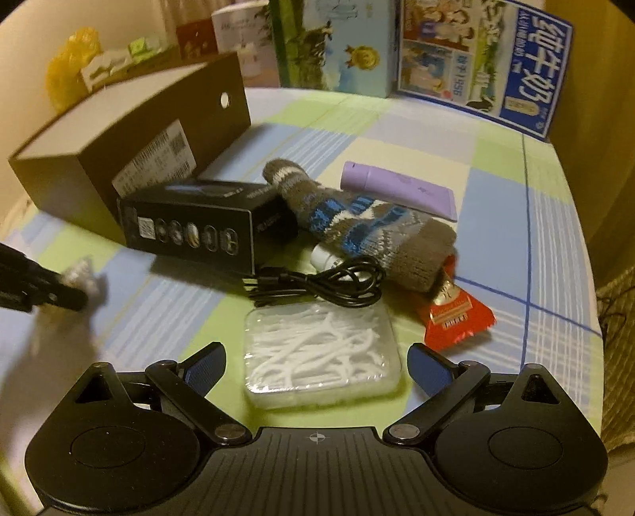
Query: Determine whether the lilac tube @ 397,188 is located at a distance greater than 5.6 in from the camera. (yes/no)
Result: Yes
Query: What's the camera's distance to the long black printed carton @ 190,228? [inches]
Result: 7.2 in
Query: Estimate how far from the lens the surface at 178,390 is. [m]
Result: 0.072 m
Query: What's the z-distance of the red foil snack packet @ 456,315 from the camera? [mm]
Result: 167 mm
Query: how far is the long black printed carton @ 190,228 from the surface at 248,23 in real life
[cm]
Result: 46.6 cm
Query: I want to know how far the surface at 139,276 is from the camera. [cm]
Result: 22.9 cm
